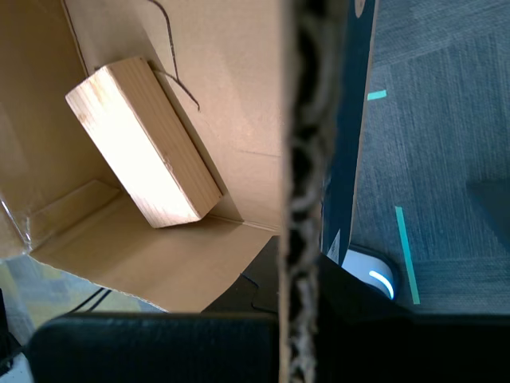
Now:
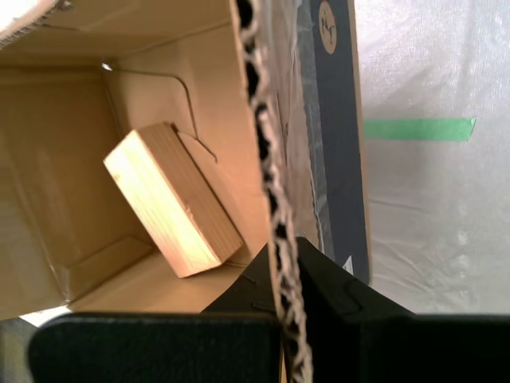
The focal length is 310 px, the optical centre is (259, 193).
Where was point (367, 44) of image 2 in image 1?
out of view
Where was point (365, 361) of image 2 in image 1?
on the gripper
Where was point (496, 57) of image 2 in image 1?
out of view
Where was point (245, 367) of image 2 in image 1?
on the gripper
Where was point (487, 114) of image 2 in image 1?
out of view
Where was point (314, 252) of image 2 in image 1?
on the gripper
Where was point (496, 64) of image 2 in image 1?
out of view
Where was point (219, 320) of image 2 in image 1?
on the gripper
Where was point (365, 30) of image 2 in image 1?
out of view
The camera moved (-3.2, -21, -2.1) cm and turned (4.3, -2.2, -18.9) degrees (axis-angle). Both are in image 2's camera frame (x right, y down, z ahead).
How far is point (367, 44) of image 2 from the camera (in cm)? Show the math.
Match in image 1: out of view, so can't triangulate
Estimated depth: about 27.6 cm
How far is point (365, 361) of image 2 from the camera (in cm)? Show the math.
Match in image 1: it moves with the camera, so can't triangulate
Estimated depth: about 4.7 cm
